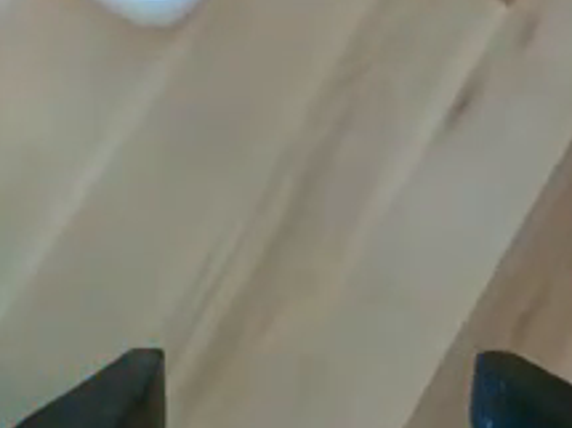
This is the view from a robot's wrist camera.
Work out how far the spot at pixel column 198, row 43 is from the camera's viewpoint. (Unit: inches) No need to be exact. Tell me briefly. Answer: About 12 inches.
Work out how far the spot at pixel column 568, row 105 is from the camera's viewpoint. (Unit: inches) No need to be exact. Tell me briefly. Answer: About 13 inches.
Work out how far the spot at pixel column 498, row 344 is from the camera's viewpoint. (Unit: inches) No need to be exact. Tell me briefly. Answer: About 12 inches.
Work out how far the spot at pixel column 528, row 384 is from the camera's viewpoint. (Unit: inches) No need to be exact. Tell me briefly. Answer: About 4 inches.
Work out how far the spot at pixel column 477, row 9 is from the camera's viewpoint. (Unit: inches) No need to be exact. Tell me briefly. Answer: About 13 inches.
